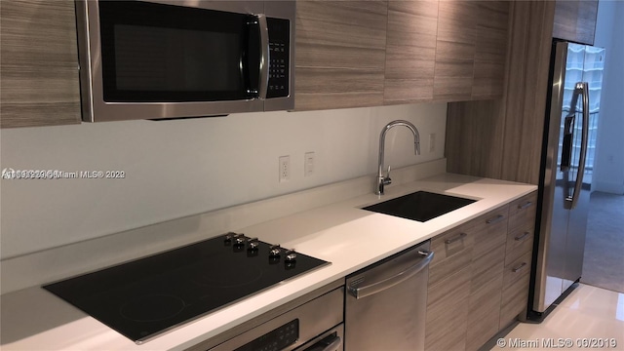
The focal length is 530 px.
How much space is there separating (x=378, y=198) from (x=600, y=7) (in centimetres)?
439

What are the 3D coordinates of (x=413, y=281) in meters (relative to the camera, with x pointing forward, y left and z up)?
(2.04, -0.39, -0.41)

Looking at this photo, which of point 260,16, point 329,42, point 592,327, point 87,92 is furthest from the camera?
point 592,327

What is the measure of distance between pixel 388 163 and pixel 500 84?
0.81 metres

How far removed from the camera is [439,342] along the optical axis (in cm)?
234

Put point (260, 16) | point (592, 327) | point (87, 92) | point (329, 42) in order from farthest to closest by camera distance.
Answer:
point (592, 327) → point (329, 42) → point (260, 16) → point (87, 92)

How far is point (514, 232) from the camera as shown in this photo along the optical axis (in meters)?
2.87

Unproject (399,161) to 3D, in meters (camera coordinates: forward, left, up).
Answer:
(3.01, -0.50, 0.08)

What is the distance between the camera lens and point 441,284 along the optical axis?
2279 millimetres

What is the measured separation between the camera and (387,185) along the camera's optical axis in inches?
113

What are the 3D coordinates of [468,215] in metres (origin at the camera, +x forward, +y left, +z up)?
(2.36, -0.70, -0.18)

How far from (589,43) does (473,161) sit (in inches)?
42.6

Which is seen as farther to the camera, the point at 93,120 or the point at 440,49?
the point at 440,49

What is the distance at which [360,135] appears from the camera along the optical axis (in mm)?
2699

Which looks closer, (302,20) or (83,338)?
(83,338)

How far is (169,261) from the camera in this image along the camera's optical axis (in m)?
1.74

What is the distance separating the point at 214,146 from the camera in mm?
1994

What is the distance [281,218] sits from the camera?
88.1 inches

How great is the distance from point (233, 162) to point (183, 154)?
0.24 metres

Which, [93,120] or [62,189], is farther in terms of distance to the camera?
[62,189]

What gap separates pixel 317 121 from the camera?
7.97ft

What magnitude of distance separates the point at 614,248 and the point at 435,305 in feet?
10.6

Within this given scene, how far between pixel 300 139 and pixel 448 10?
3.05 feet
